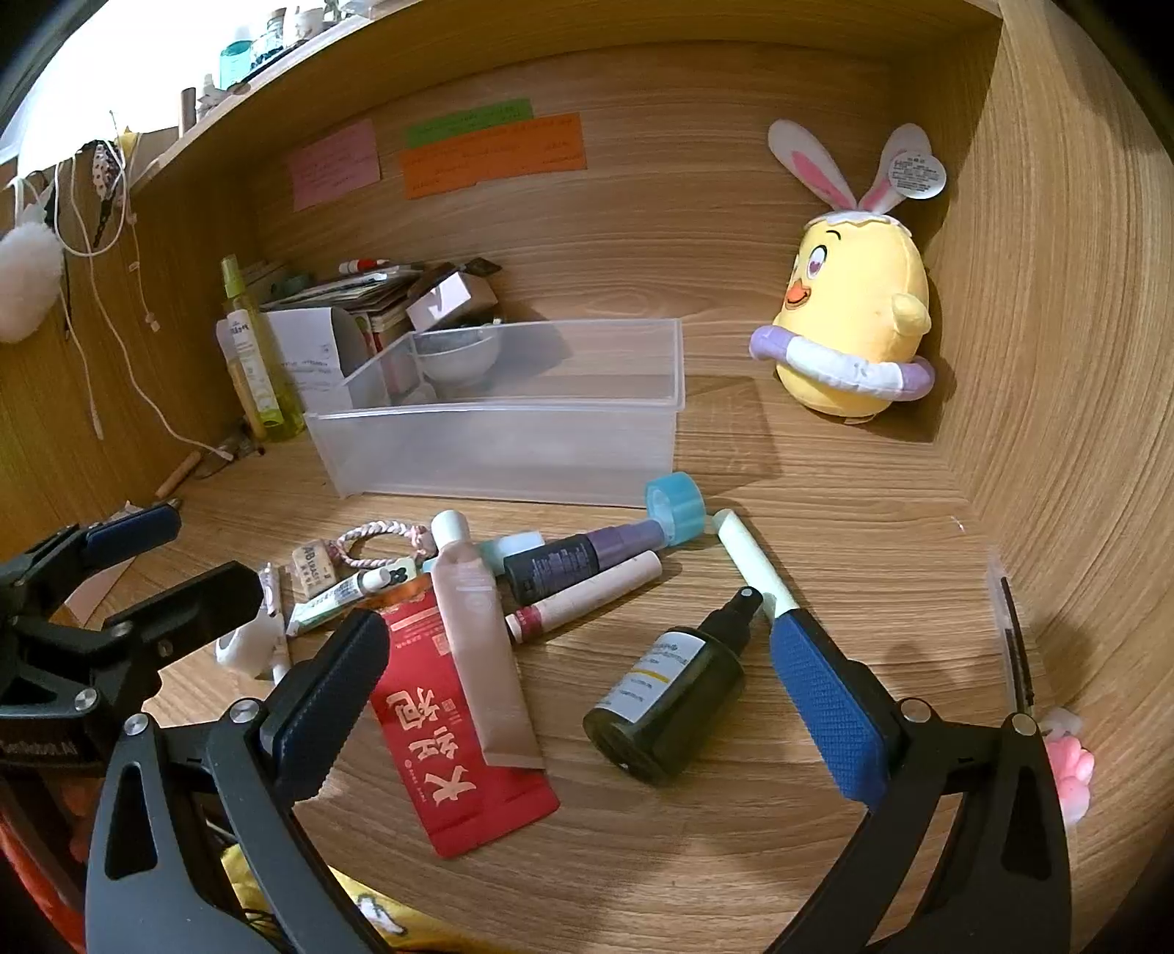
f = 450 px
Which direction, right or left in the image, do you nudge the blue tape roll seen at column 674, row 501 to move it farther from the red packet seen at column 470, row 803?
right
If this were one lens of a stereo pair, which would show the larger disparity between left and right images: the purple bottle seen at column 536, row 574 or the red packet seen at column 470, row 803?
the red packet
Suppose the red packet seen at column 470, row 803 and the dark green spray bottle seen at column 654, row 720 trade spots. Would the red packet seen at column 470, row 803 then be the one farther left in the image?
no
If a photographer sorted just the purple bottle seen at column 536, row 574 and the red packet seen at column 470, row 803 into near and far layers, would the red packet seen at column 470, row 803 go in the foreground or the background?
the foreground
Adding atmospheric haze in post, where far objects fade toward gray, which of the blue tape roll or the dark green spray bottle seen at column 654, row 720 would fade more toward gray?
the blue tape roll
